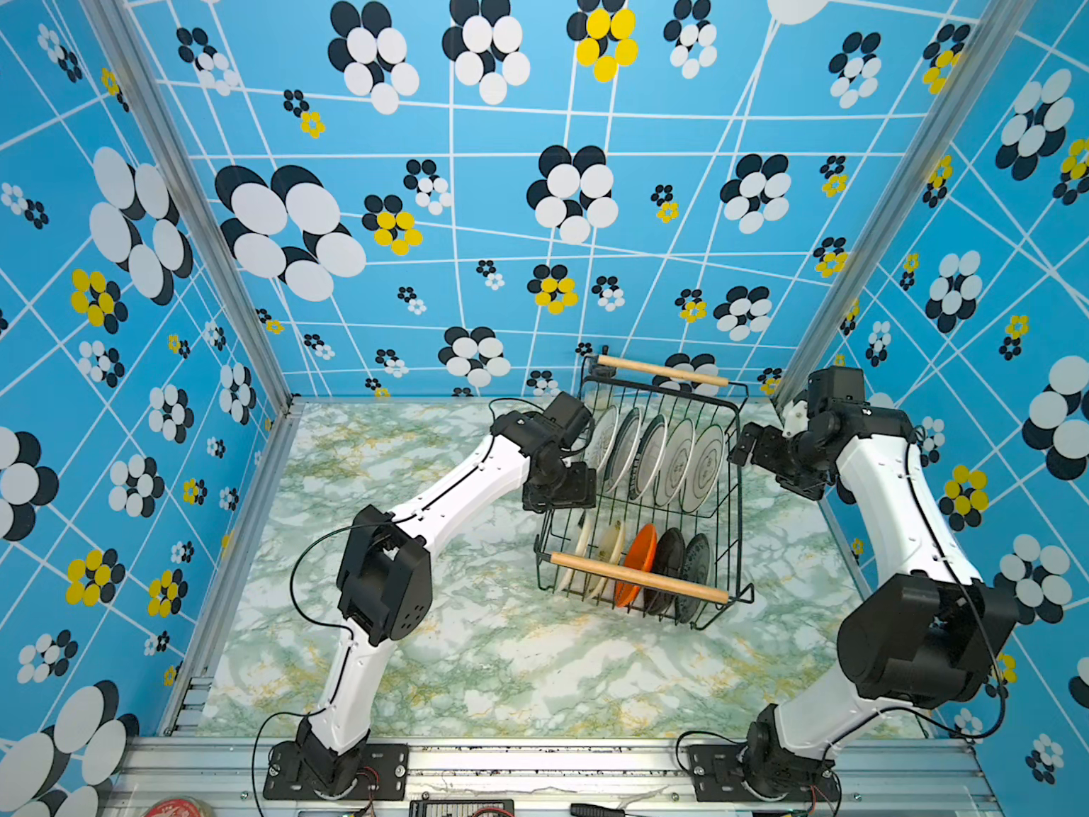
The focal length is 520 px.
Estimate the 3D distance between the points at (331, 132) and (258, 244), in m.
0.256
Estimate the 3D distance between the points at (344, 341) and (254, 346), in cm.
18.7
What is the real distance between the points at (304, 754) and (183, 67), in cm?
96.7
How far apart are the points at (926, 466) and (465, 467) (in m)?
0.782
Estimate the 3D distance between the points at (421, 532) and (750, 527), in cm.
74.3
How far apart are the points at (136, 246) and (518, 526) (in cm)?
77.2
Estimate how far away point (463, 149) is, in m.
0.845
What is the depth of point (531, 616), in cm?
90.2
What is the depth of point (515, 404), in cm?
122.7
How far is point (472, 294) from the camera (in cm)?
105.6
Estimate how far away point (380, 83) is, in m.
0.777
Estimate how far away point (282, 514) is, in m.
1.042
